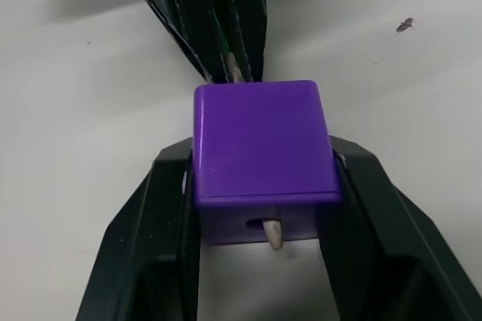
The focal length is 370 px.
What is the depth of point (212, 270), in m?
0.086
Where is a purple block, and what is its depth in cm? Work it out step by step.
Pixel: (261, 154)
Edges: (193, 166), (333, 157)
Apparent size = √((333 - 193)² + (166 - 157)²) = 140 px
Real size ≈ 2.8 cm
Distance = focal length · real size / apparent size = 370 · 2.8 / 140 = 7.4 cm
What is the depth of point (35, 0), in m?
0.146
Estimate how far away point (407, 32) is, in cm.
11.6
